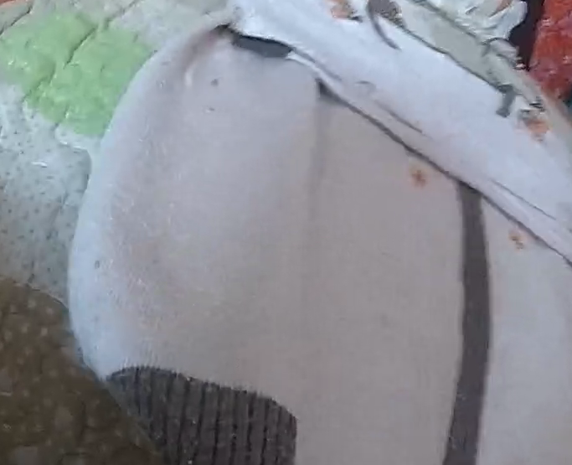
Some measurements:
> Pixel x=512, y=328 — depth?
About 26.1 cm
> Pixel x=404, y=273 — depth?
About 24.5 cm
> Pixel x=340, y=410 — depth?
About 18.2 cm
